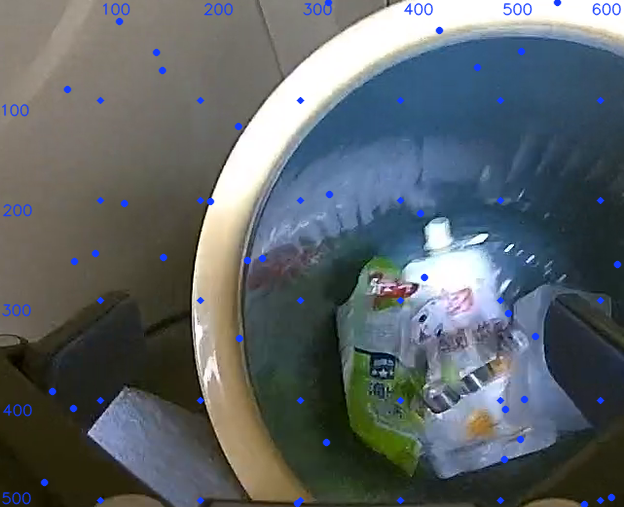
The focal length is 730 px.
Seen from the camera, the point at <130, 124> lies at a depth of 0.317 metres.
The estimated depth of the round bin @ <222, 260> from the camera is 0.295 metres.
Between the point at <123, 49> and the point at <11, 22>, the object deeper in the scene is the point at <123, 49>.
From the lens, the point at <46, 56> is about 0.237 metres away.
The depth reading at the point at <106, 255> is 0.354 metres.
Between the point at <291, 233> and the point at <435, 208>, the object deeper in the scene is the point at <435, 208>.
